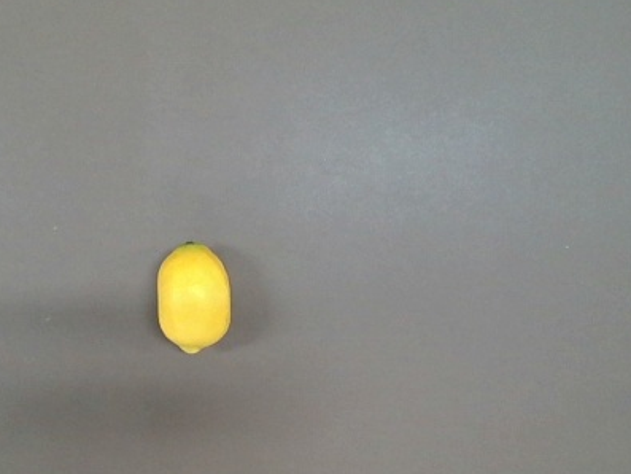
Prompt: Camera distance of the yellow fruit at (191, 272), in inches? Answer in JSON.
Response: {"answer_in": 19.0}

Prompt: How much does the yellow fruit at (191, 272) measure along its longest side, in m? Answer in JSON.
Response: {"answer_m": 0.090}

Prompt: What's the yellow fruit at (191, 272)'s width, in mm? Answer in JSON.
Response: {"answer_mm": 57}

